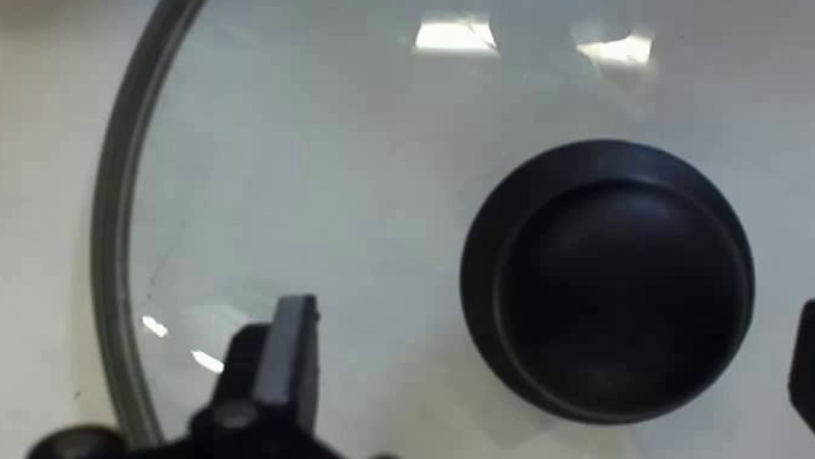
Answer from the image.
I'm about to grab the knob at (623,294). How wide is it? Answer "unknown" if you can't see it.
2.4 inches

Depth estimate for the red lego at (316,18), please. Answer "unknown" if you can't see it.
unknown

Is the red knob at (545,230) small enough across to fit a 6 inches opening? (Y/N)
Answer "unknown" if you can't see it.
unknown

